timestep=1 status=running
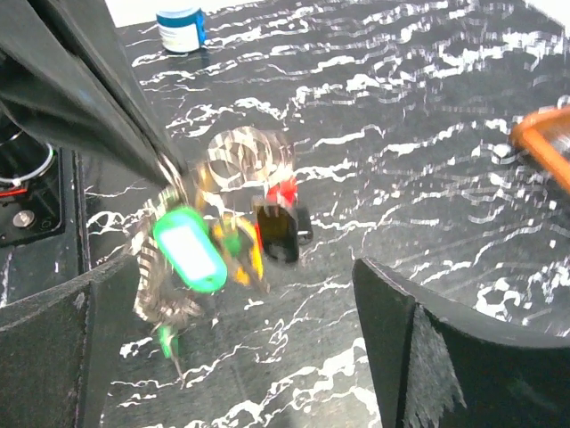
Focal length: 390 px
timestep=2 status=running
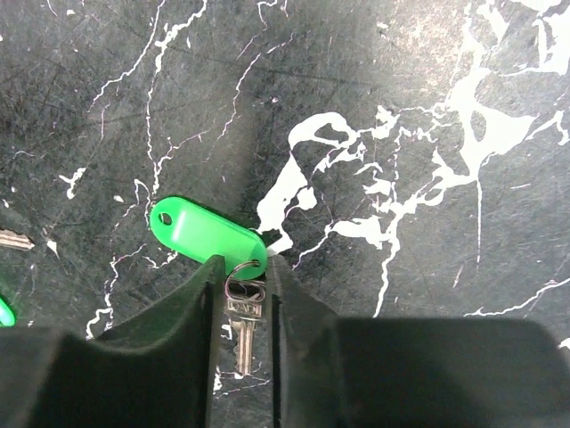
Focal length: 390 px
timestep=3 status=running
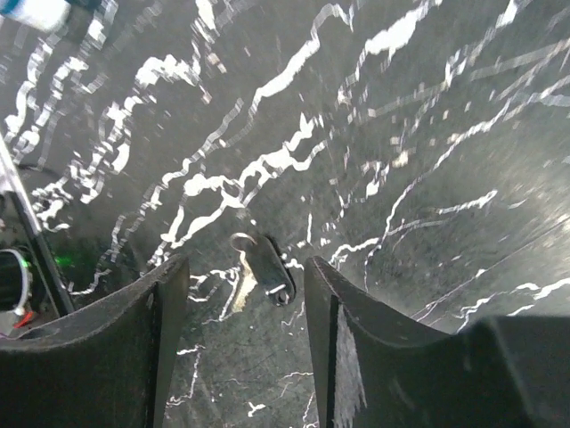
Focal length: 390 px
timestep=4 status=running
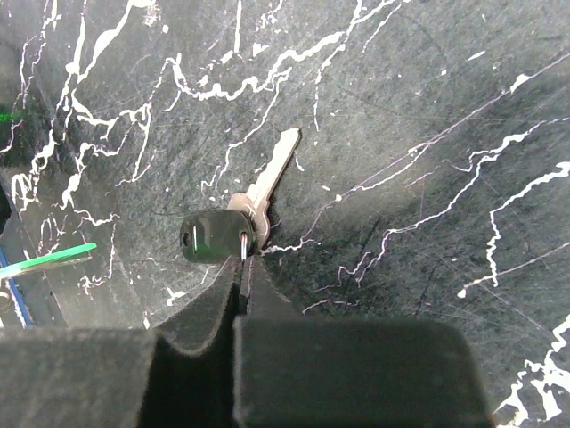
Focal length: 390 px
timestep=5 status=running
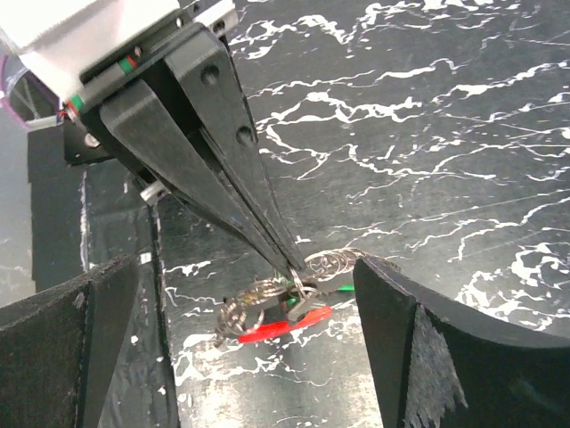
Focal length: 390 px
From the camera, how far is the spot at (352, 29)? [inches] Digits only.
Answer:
17.5
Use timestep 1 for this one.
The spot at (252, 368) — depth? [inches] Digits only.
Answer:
11.6
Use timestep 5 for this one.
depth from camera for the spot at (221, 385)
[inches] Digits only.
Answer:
12.6
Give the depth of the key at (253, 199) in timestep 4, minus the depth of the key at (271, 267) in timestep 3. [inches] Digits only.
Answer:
-3.9
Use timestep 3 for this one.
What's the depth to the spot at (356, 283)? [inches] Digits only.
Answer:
8.8
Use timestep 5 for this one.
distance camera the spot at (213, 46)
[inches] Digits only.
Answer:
5.6
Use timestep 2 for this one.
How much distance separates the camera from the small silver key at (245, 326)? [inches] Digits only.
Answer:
6.5
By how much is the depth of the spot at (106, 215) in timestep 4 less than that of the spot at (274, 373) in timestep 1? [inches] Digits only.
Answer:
3.1
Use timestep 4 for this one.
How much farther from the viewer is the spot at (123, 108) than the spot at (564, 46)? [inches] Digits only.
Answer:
3.7
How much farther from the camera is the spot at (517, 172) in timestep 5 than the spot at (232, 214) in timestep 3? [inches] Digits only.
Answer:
4.5
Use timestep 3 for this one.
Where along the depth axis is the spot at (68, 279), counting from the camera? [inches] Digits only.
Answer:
14.1
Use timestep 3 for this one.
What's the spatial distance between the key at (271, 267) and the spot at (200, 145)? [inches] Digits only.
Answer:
4.1
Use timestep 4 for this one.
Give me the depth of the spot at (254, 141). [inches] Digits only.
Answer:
5.8
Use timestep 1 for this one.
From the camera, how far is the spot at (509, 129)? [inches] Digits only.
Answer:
18.1
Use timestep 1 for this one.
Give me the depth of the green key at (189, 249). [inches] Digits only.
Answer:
6.9
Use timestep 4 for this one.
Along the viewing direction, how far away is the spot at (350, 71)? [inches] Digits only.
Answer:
4.8
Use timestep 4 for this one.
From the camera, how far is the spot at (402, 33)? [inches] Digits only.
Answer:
4.4
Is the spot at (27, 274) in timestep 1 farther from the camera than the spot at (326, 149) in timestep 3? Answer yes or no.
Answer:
yes
